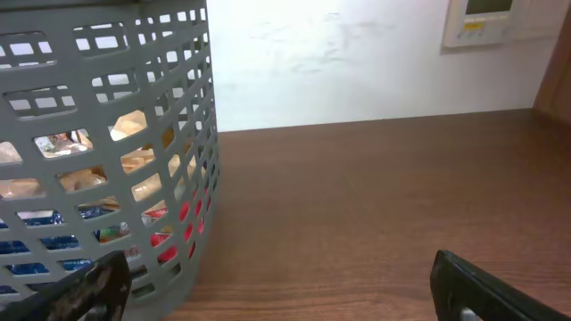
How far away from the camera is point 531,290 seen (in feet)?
0.850

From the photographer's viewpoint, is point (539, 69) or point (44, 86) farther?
point (539, 69)

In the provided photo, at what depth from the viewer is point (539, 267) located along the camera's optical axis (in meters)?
0.280

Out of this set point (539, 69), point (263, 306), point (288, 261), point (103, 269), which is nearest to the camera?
point (103, 269)

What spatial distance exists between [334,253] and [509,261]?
0.571ft

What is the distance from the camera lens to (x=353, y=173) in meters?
0.451

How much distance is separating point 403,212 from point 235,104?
38.6 centimetres

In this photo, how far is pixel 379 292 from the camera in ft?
0.880

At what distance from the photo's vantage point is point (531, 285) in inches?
10.37

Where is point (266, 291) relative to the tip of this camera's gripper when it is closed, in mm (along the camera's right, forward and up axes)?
(-16, 184, -92)

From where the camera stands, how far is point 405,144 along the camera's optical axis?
1.716ft

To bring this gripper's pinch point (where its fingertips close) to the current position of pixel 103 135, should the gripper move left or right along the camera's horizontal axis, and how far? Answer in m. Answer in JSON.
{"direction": "left", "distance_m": 0.097}

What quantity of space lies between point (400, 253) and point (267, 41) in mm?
425

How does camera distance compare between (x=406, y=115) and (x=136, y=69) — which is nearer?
(x=136, y=69)

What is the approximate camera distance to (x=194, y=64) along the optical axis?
0.263m

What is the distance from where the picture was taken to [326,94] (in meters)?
0.596

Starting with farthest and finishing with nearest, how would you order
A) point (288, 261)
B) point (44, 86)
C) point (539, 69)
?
point (539, 69)
point (288, 261)
point (44, 86)

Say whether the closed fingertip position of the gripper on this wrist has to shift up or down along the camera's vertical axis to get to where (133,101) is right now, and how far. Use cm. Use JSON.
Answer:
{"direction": "up", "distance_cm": 6.8}

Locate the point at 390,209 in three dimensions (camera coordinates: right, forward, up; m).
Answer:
(0.138, 0.372, -0.064)

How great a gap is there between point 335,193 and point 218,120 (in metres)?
0.322

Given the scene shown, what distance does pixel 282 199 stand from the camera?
1.329 feet

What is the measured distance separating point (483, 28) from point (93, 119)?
653mm

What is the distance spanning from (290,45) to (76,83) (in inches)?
18.18

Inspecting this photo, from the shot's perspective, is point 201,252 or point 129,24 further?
point 201,252

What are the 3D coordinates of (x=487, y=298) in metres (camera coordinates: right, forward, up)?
(0.046, 0.065, -0.031)

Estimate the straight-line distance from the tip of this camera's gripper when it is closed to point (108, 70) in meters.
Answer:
0.130

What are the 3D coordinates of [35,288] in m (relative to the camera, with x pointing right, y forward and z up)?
(-0.178, 0.207, -0.093)
